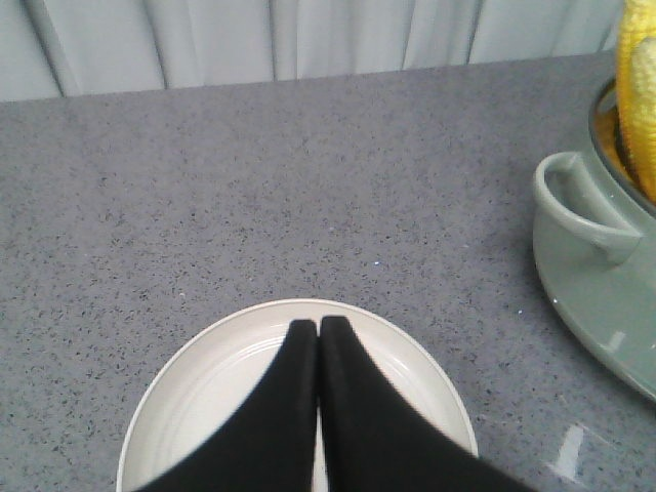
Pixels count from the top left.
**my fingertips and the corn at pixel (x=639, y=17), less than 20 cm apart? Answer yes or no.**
No

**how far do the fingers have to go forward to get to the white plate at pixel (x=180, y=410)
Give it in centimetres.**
15.2 cm

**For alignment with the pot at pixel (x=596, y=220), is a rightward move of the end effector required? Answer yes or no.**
Yes

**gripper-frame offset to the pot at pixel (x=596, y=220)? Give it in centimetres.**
15.8 cm to the right; 3.1 cm down; 16.5 cm forward

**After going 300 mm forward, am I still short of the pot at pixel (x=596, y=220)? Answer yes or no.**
No

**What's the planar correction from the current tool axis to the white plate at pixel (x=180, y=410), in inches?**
3.2 in to the left; 5.9 in down

